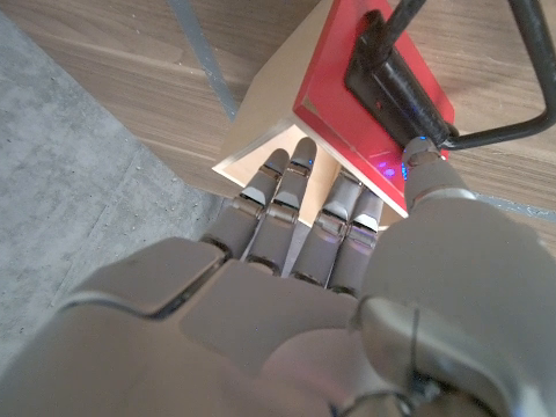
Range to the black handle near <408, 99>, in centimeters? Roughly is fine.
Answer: around 13 centimeters
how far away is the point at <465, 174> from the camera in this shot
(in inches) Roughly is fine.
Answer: around 9 inches
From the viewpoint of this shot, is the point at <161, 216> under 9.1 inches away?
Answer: no
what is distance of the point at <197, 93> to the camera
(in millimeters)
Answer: around 287 millimeters
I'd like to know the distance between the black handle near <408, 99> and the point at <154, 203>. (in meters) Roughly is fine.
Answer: around 0.51 meters
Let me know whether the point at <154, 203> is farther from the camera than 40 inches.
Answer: no
